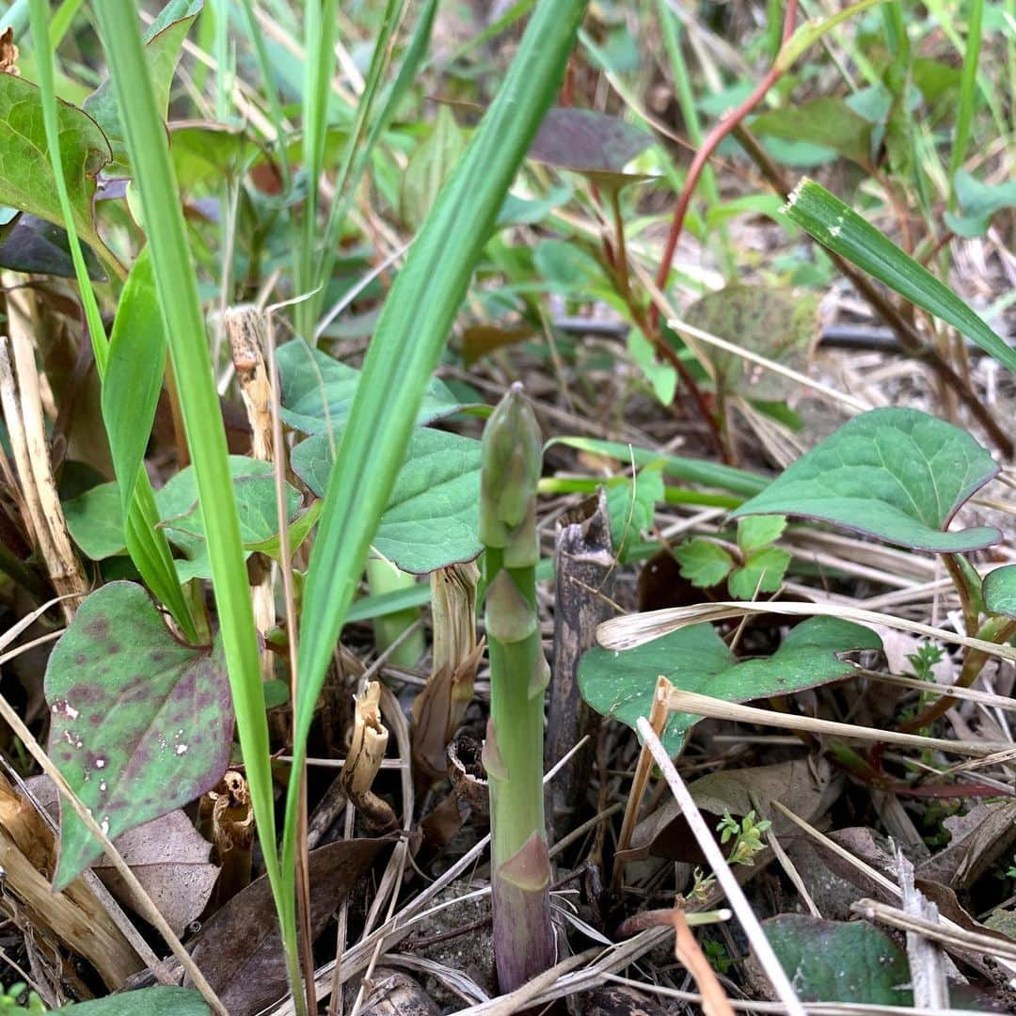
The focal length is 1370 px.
The camera sees the asparagus spear at a depth of 289mm.
The leaf with purple spots located at [134, 720] lies at a distance from the small green seedling located at [738, 559] of about 192mm.
The dry straw stem located at [261, 443] appears at a camera distance of 373mm.
The camera sees the leaf with purple spots located at [134, 720] at a depth of 306mm.
